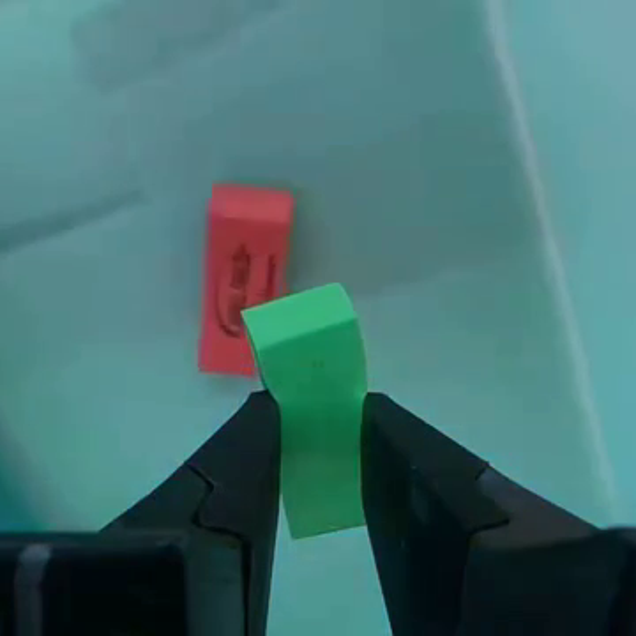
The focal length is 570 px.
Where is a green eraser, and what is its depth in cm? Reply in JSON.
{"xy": [311, 407], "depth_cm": 9.8}
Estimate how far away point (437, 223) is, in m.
0.150
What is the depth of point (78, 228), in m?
0.159
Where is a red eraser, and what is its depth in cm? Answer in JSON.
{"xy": [241, 281], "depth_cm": 15.2}
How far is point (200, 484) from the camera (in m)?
0.069
